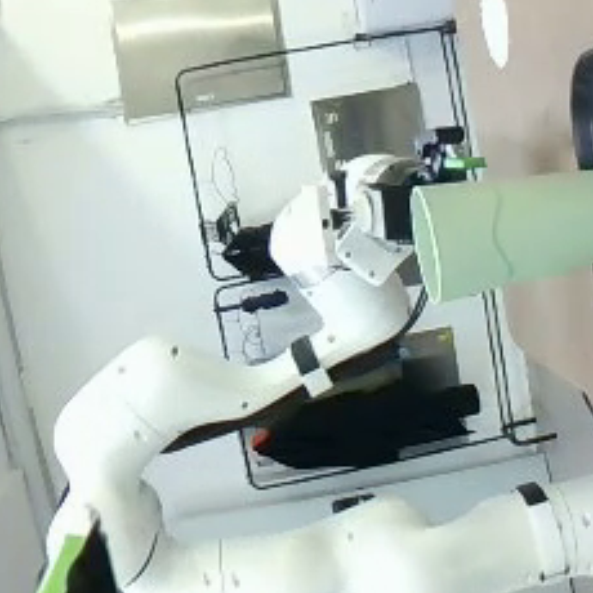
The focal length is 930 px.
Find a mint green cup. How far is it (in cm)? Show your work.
Location: (493, 233)
Opposite edges: (516, 182), (540, 278)
Size in pixels = sqrt((540 - 516)^2 + (278 - 182)^2) = 99 px
Real size: about 6.9 cm
Depth = focal length * real size / size in pixels = 930 * 6.9 / 99 = 64.8 cm
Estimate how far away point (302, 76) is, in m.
4.22
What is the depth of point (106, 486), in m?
0.96
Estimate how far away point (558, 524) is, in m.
0.96
